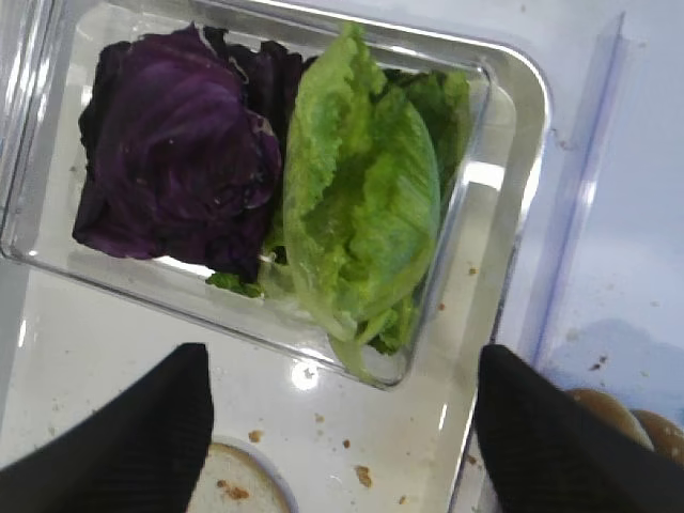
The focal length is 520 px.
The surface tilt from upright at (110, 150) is 57 degrees.
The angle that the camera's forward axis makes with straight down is 9 degrees.
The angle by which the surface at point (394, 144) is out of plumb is 61 degrees.
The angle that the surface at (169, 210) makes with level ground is 12 degrees.
